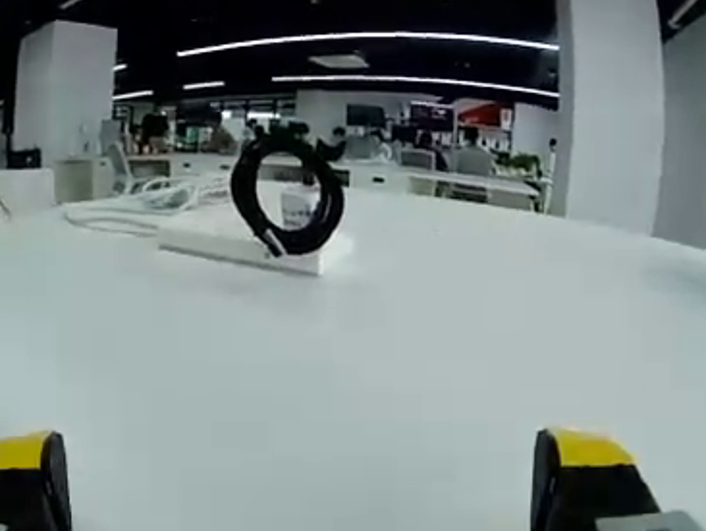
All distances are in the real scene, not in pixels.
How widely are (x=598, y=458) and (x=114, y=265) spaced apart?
41.2cm

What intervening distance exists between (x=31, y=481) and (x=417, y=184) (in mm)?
2671

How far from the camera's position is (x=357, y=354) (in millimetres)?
245

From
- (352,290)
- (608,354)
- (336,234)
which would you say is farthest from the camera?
(336,234)

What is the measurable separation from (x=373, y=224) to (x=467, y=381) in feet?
1.528

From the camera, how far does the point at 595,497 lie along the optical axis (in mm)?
69

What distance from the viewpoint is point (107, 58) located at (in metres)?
4.086

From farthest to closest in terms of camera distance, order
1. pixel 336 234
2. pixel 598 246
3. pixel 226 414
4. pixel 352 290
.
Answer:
1. pixel 598 246
2. pixel 336 234
3. pixel 352 290
4. pixel 226 414

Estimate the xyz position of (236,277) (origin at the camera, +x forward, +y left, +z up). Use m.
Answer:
(0.358, 0.105, -0.011)

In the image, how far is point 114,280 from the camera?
1.038 feet

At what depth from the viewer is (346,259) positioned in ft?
1.450

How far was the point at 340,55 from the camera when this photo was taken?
518.8cm

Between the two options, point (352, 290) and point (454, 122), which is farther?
point (454, 122)

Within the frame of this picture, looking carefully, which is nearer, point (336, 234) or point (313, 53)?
point (336, 234)

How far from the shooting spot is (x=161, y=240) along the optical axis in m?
0.418

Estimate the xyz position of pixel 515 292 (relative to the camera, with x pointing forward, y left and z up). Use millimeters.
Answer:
(386, -164, -27)

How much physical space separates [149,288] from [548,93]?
228.34 inches

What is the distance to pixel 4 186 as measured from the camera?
1525 mm

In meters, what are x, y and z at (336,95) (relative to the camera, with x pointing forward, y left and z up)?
(5.384, 0.185, 2.383)

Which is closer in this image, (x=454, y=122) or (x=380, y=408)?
(x=380, y=408)

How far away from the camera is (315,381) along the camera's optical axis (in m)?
0.210

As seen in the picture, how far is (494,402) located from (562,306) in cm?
20.1

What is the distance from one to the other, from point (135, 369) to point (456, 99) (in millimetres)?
5694
